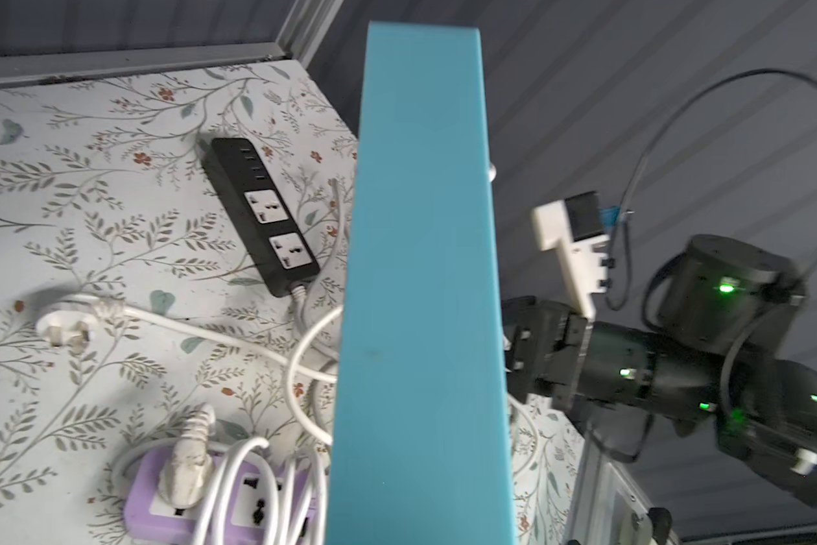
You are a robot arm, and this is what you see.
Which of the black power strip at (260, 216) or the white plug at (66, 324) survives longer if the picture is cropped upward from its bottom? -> The black power strip
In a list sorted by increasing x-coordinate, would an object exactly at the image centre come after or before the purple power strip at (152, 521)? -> After
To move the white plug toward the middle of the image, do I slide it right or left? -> Right
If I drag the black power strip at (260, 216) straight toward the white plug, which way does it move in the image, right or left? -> Left
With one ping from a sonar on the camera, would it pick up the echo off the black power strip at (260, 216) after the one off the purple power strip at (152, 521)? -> Yes
